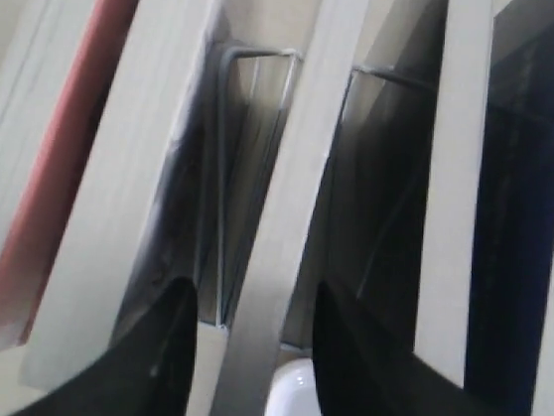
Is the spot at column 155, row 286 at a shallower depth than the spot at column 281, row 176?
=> No.
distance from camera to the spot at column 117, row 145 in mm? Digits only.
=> 112
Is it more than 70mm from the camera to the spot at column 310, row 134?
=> Yes.
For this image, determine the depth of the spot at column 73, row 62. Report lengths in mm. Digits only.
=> 117
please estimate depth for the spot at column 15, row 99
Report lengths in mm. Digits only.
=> 115
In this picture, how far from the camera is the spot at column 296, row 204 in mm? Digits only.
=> 112
